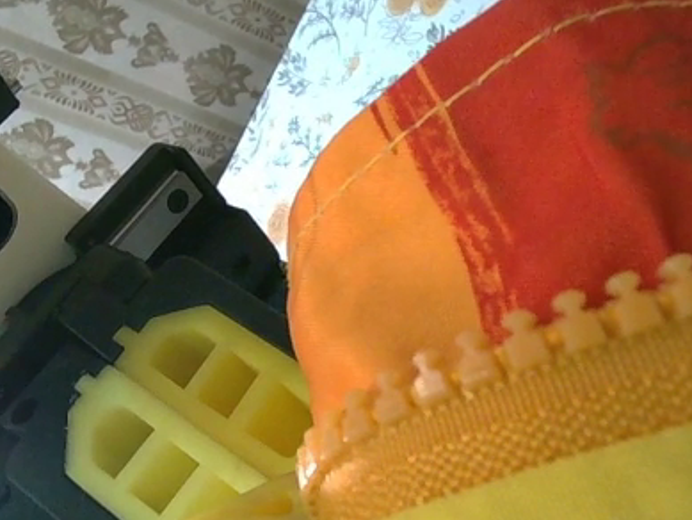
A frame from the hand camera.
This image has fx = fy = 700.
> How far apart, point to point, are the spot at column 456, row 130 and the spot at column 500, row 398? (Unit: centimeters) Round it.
3 centimeters
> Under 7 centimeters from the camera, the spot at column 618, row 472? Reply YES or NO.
YES
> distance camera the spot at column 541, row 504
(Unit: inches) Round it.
2 inches
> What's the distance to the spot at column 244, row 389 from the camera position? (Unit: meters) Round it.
0.12 meters
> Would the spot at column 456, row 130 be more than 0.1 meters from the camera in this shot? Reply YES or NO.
NO
